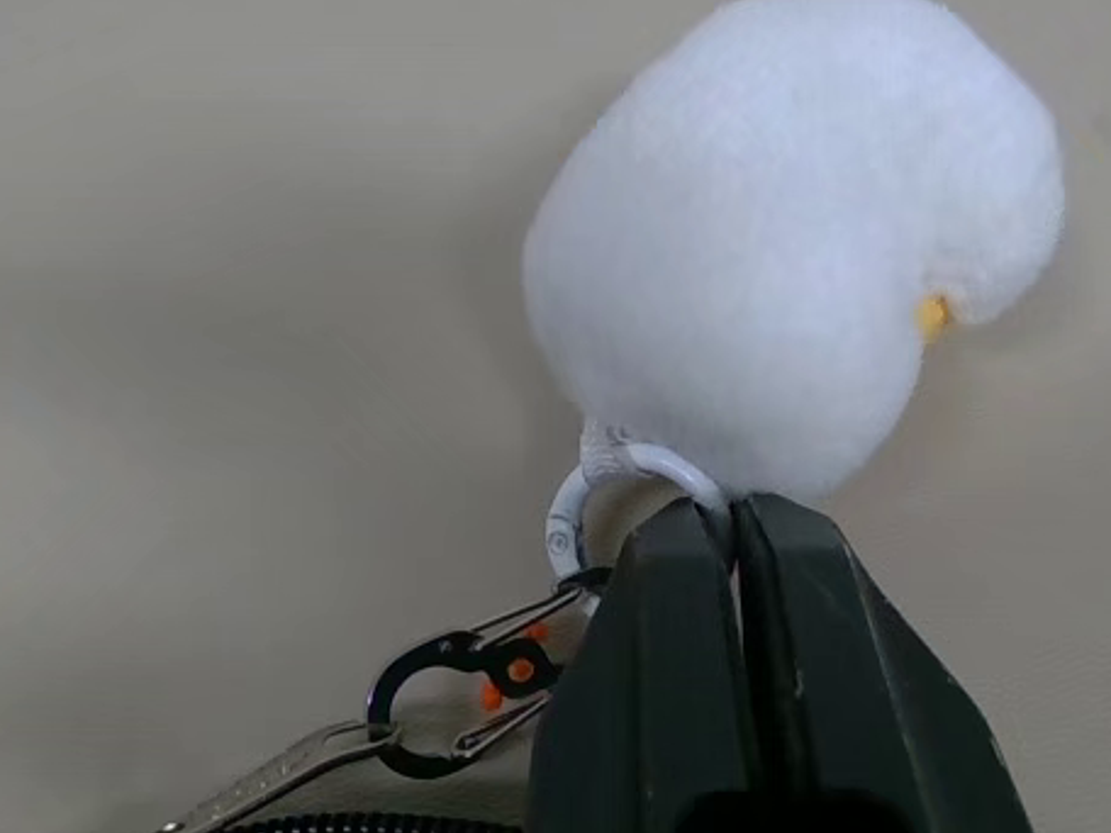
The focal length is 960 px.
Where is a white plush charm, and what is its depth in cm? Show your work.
Location: (822, 183)
Endpoints: (606, 427), (971, 31)
Apparent size = sqrt((971 - 606)**2 + (427 - 31)**2) = 539 px
Actual size ~ 5.7 cm
Depth = focal length * actual size / apparent size = 960 * 5.7 / 539 = 10.2 cm
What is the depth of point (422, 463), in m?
0.122
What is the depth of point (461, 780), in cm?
10.8
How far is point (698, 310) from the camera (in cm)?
9.1
